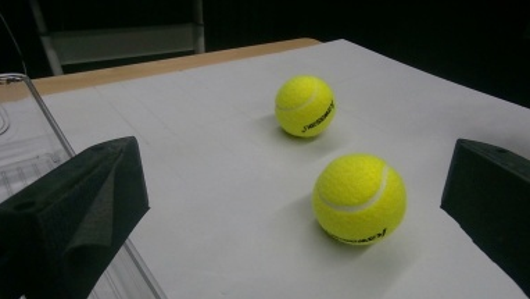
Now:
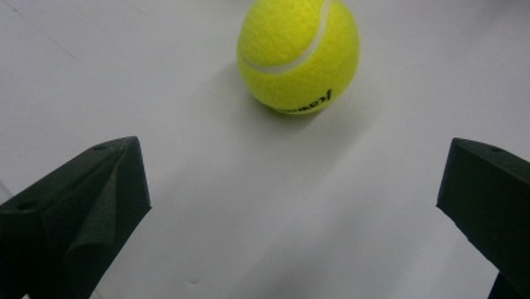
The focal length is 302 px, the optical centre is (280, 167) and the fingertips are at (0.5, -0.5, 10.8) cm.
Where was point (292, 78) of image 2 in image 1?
[359, 216]
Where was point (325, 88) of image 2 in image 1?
[382, 227]
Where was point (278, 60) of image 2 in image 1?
[350, 202]
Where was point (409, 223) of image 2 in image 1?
out of view
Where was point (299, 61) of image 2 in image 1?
[366, 205]
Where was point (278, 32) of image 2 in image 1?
[352, 184]
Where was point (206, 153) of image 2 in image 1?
[277, 266]
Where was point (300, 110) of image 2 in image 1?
[359, 241]
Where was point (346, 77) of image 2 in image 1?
[397, 221]
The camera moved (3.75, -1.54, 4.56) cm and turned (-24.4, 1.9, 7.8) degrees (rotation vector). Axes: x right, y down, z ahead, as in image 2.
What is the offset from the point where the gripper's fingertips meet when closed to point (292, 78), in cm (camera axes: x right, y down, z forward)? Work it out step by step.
In image 1: (359, 216)
Lens distortion: small
Without the rotation = (359, 216) rotated by (24.4, -1.9, -7.8) degrees = (348, 75)
Disparity in x = 348 - 292 = 56 px
Pixels from centre = 348 - 280 = 68 px
Depth = (focal length · move right - pixels from centre · move ahead) / disparity = (302 · 3.75 - 68 · 4.56) / 56 = (1132.5 - 310.08) / 56 = 822.42 / 56 = 14.7 cm
Right of the camera = (x - centre x) · depth / focal length = (292 - 280) · 14.7 / 302 = 0.6 cm
Down from the camera = (y - centre y) · depth / focal length = (78 - 167) · 14.7 / 302 = -4.3 cm
From the fingertips = (right, down, depth) - fingertips = (0.6, -4.3, 14.7) - (0.5, -0.5, 10.8) = (0.1, -3.8, 3.9) cm
Between the fingers? no
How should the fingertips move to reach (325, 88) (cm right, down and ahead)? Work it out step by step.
In image 1: (382, 227)
Lens distortion: small
Without the rotation = (382, 227) rotated by (24.4, -1.9, -7.8) degrees = (371, 83)
Disparity in x = 371 - 325 = 46 px
Pixels from centre = 371 - 280 = 91 px
Depth = (focal length · move right - pixels from centre · move ahead) / disparity = (302 · 3.75 - 91 · 4.56) / 46 = (1132.5 - 414.96) / 46 = 717.54 / 46 = 15.6 cm
Right of the camera = (x - centre x) · depth / focal length = (325 - 280) · 15.6 / 302 = 2.3 cm
Down from the camera = (y - centre y) · depth / focal length = (88 - 167) · 15.6 / 302 = -4.1 cm
From the fingertips = (right, down, depth) - fingertips = (2.3, -4.1, 15.6) - (0.5, -0.5, 10.8) = (1.8, -3.6, 4.8) cm
Between the fingers? no
